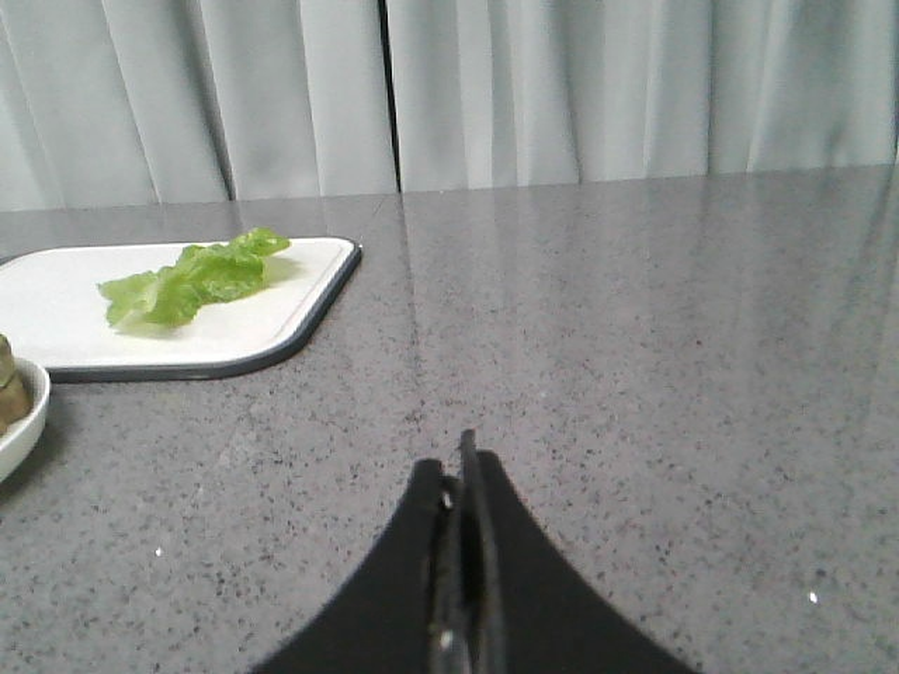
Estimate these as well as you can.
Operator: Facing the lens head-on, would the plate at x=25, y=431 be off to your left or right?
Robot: right
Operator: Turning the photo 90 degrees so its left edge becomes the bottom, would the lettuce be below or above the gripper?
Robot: below
